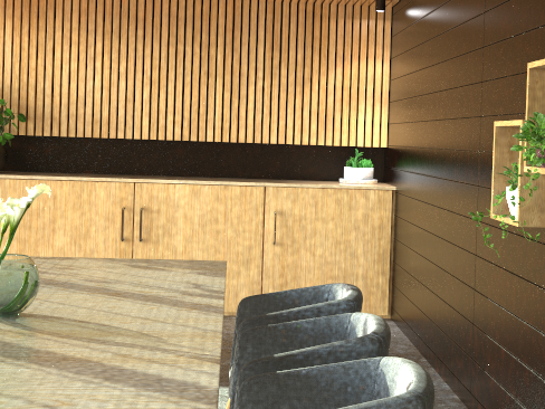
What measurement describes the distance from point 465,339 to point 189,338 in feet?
10.3

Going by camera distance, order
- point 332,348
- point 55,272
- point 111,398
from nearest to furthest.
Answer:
point 111,398 → point 332,348 → point 55,272

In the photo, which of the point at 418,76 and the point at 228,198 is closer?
the point at 418,76

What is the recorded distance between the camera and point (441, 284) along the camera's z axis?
727 centimetres

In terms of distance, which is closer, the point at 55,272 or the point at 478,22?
the point at 55,272

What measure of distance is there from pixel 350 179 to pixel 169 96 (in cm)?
198

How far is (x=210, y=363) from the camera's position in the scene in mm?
3397

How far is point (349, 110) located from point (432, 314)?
10.5 feet

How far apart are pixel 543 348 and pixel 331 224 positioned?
4.66 m

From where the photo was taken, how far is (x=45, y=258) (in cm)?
603

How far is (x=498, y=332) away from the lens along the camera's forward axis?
18.7 feet

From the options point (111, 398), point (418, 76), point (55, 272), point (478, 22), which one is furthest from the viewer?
point (418, 76)

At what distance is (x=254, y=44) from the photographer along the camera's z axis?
9891 millimetres

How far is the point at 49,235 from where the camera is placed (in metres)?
9.35

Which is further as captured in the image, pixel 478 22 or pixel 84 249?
pixel 84 249

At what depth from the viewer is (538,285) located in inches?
195

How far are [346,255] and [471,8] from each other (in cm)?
351

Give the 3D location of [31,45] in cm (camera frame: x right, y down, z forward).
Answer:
(-237, -157, 982)

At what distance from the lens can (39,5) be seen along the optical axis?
32.1 ft

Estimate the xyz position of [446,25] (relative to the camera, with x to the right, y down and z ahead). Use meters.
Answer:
(1.30, -1.34, 7.31)

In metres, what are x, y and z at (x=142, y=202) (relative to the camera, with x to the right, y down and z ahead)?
(-1.22, -0.02, 9.36)

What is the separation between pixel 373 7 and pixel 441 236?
344cm

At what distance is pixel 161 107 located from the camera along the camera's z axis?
32.5 feet
